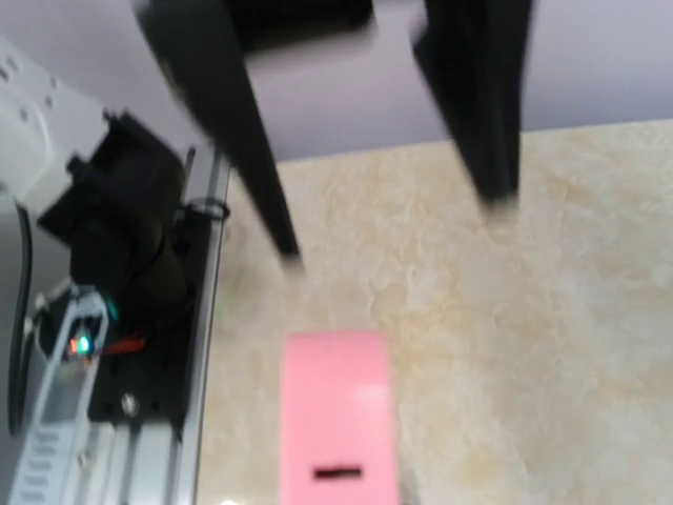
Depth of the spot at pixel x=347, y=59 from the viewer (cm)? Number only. 49.8
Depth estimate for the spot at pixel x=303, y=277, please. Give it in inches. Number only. 16.2
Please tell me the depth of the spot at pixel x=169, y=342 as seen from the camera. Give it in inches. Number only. 14.6
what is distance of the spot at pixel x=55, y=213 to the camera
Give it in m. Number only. 0.289
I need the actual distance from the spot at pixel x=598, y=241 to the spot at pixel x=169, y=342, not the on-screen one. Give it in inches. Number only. 13.2
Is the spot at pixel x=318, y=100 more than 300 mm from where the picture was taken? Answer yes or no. yes
